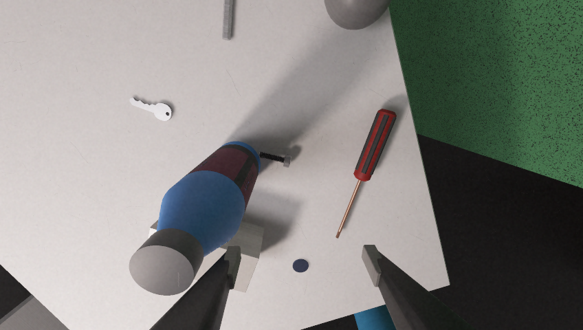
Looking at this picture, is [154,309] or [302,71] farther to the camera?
[154,309]

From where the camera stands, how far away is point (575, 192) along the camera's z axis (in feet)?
4.240

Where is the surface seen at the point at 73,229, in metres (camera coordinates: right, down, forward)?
(-0.281, 0.084, 0.282)

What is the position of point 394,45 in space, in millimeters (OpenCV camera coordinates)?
(103, -120, 218)

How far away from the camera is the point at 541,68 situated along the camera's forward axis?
15.02 inches

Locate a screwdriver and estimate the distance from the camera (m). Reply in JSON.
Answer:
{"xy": [371, 152], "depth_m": 0.232}

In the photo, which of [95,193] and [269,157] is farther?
[95,193]

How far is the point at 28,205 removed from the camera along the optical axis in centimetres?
27.0

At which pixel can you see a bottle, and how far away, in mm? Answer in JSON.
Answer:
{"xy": [196, 219], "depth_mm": 122}

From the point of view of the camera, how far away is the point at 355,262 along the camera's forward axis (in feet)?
0.999

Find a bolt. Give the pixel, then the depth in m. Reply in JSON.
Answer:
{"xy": [277, 158], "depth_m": 0.244}

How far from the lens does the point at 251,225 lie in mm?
279

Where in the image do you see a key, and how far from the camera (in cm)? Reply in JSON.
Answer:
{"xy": [155, 108], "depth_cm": 23.1}

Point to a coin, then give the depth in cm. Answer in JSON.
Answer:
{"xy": [300, 265], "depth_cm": 30.3}

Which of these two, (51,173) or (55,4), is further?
(51,173)

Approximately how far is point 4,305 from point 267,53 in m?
2.606

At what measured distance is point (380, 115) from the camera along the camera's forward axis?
225mm

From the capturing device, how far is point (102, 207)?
0.272 meters

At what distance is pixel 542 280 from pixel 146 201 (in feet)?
7.900

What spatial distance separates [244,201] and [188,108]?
0.136 metres

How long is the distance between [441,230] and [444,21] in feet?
4.118

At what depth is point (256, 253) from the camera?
0.237 m
